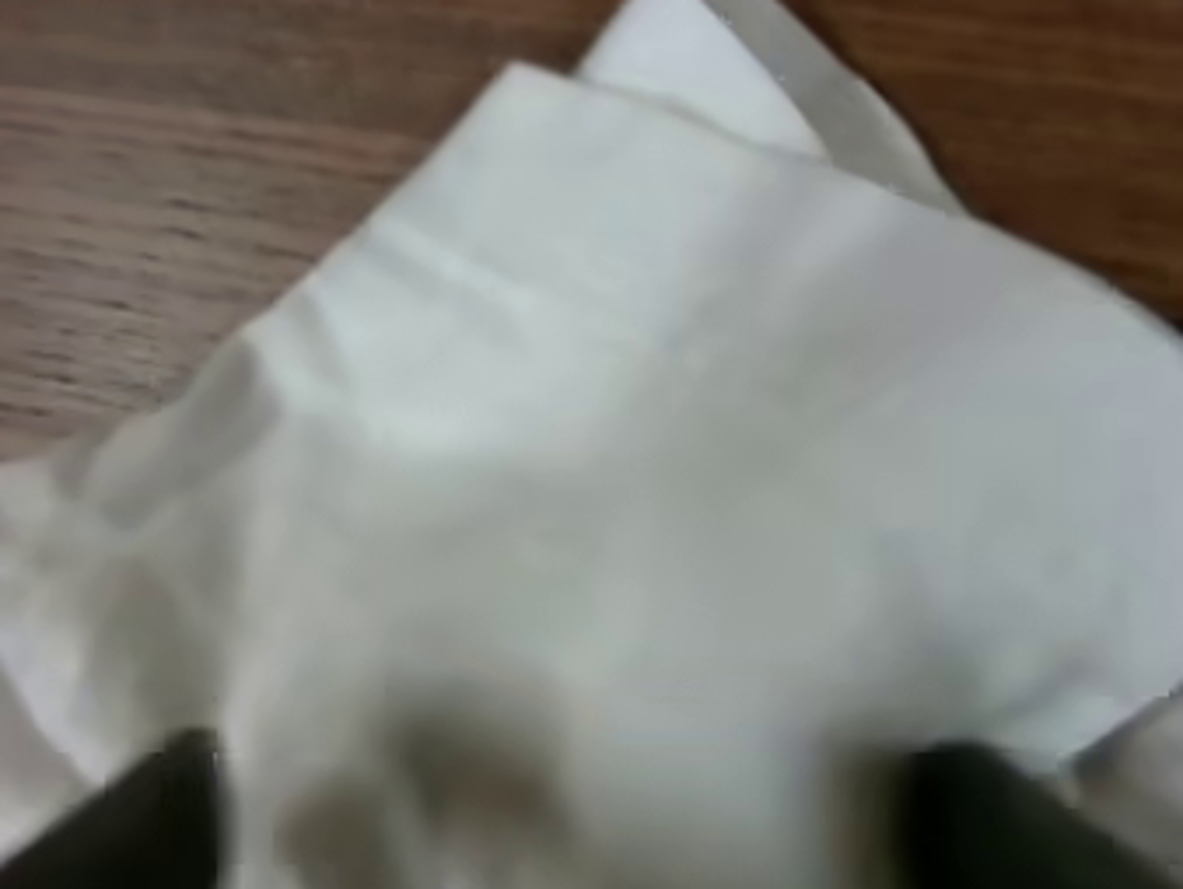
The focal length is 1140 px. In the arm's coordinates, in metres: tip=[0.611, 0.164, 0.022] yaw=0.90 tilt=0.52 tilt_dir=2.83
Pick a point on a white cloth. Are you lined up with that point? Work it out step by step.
White cloth: at (698, 484)
Where the gripper would land: (630, 737)
Offset right in the image ≈ 0.006 m
Offset up in the image ≈ 0.025 m
Image right, in the arm's axes = (cos(yaw), sin(yaw)) = (cos(0.90), sin(0.90)) = (0.622, 0.783)
Image up, in the arm's axes = (-sin(yaw), cos(yaw)) = (-0.783, 0.622)
Move = offset right × image right + offset up × image up = 0.006 × (0.622, 0.783) + 0.025 × (-0.783, 0.622) = (-0.016, 0.020) m
New position = tip + move = (0.611, 0.164) + (-0.016, 0.020) = (0.595, 0.184) m
Length of the move = √((-0.016)² + 0.020²) = 0.026 m
Lined up (within 0.02 m)? 0.026 ≥ 0.02, so no
